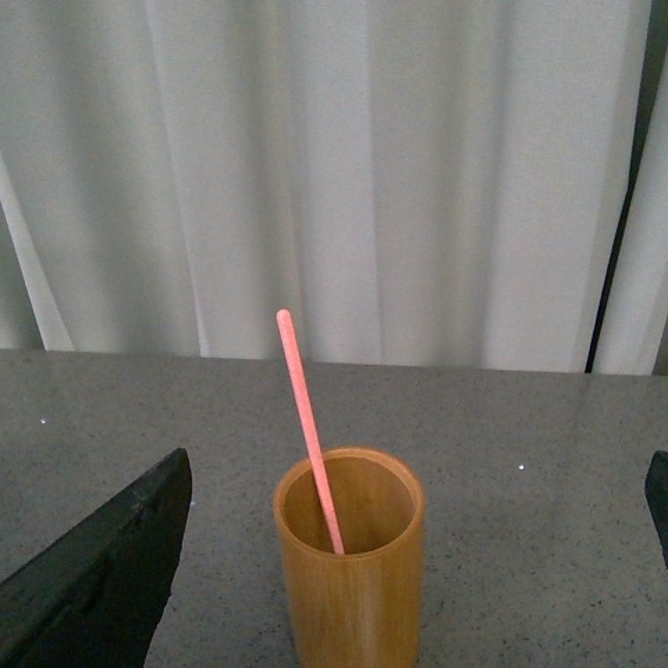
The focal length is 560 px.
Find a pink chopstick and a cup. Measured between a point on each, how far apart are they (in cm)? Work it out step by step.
Pink chopstick: at (285, 323), depth ≈ 30.5 cm
Cup: at (354, 601), depth ≈ 27.0 cm
Gap in the image plane ≈ 14.2 cm
Depth gap = 30.5 - 27.0 = 3.5 cm
Distance = √(gap in the image plane² + depth gap²) = √(14.2² + 3.5²) = 14.6 cm
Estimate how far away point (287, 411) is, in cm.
56.7
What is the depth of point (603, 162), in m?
0.503
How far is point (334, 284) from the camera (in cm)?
59.7
